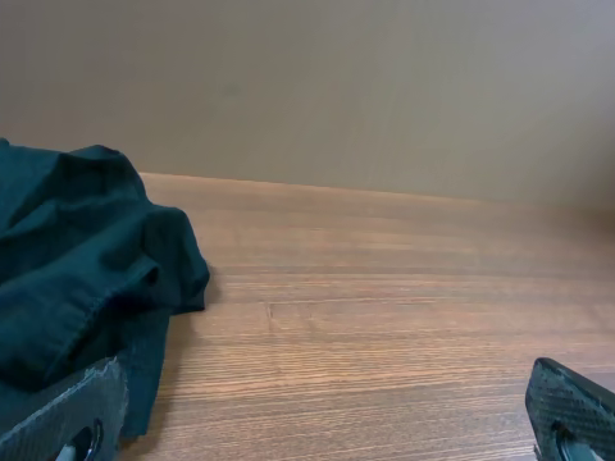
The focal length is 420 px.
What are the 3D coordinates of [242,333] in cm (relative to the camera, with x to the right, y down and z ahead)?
(-5.3, 8.6, 35.0)

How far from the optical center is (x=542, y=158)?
0.70 meters

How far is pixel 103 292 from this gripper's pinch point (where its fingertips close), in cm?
19.9

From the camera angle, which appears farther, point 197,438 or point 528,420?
point 528,420

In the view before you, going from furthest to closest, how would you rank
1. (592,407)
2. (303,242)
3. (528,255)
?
(528,255) → (303,242) → (592,407)

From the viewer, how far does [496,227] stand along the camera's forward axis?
62.6cm

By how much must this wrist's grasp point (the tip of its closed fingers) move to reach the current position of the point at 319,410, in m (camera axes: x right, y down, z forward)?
(0.005, 0.094, 0.200)

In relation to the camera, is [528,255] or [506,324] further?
[528,255]

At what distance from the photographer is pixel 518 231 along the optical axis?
63.0 centimetres

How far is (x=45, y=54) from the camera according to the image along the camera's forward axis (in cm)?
49.5

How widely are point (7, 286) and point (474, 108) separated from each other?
2.005 ft

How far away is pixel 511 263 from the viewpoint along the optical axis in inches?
21.03

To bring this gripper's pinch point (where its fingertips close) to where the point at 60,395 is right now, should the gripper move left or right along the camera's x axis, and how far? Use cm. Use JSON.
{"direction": "left", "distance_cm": 4.8}

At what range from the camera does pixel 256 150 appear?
602 millimetres

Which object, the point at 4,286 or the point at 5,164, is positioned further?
the point at 5,164

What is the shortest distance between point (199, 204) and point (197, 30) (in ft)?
0.69

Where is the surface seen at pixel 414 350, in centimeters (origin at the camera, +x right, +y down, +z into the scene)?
(9.5, 10.6, 36.3)

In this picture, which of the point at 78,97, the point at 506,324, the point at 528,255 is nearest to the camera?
the point at 506,324

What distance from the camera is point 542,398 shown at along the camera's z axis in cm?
8.6

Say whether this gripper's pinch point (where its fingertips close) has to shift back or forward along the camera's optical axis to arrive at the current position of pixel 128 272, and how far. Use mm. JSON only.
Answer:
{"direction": "forward", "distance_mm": 182}

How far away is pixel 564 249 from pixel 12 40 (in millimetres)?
768

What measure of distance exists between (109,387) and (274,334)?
26.9 cm

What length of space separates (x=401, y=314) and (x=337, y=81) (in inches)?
13.09

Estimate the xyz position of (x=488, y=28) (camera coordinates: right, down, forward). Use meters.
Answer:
(0.252, -0.280, 0.561)

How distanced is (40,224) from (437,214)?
0.51 m

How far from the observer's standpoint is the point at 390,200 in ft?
2.12

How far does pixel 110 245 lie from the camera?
0.909 ft
